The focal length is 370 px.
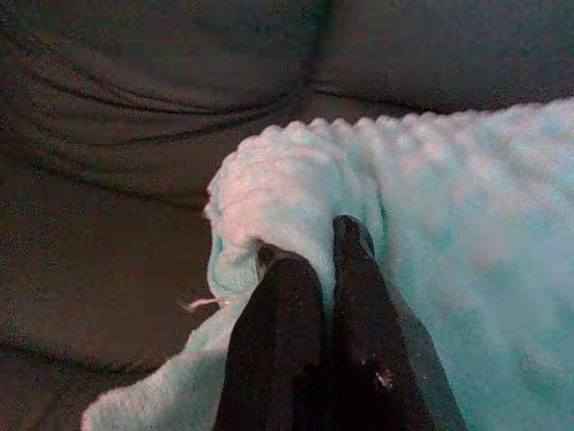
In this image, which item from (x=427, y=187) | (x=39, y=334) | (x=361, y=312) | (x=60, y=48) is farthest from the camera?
(x=60, y=48)

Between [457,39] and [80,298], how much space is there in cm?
52.1

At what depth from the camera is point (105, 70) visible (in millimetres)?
459

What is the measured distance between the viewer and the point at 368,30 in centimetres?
45.9

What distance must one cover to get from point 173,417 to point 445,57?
504 millimetres

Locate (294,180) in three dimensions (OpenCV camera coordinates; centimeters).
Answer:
(0.2, -1.0, 10.2)

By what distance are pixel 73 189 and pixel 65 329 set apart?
206 millimetres

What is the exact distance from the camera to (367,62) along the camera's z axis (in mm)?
479

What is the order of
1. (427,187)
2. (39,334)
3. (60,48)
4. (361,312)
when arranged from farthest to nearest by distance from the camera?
(60,48)
(39,334)
(427,187)
(361,312)

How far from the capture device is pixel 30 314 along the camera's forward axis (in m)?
0.345

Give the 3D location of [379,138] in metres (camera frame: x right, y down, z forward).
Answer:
(0.034, -0.029, 0.138)

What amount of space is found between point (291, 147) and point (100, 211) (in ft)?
1.365

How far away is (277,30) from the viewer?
46.1cm

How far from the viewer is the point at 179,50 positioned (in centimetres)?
45.2

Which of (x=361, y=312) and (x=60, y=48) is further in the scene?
(x=60, y=48)

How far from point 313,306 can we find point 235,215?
0.045m

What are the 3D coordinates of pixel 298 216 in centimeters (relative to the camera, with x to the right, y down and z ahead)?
(0.2, 0.0, 8.7)

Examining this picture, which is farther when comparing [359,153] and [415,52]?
[415,52]

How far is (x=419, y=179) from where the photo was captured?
123 mm

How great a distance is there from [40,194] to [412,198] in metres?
0.485

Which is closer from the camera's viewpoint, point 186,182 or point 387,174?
point 387,174

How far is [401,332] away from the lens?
0.061 meters

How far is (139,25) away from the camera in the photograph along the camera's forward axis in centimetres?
43.8
